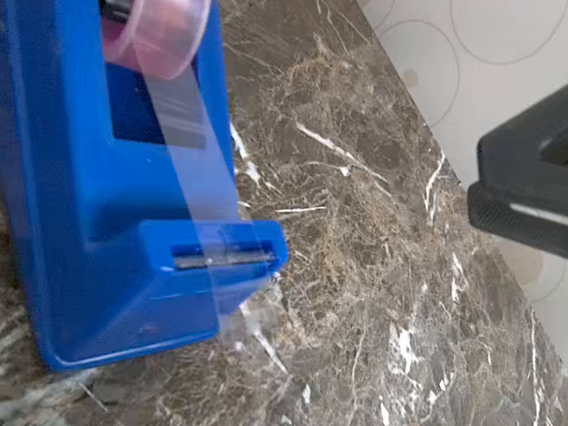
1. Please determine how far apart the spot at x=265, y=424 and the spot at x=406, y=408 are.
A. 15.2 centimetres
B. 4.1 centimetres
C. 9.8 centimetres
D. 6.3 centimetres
C
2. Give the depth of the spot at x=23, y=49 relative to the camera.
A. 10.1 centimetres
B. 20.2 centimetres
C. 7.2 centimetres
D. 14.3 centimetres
D
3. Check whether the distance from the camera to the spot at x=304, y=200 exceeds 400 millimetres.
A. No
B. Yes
A
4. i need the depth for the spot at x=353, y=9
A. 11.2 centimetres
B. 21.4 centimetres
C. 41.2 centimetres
C
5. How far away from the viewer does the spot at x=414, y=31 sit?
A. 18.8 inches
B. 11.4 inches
A
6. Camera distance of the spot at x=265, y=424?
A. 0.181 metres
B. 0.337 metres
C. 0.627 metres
A
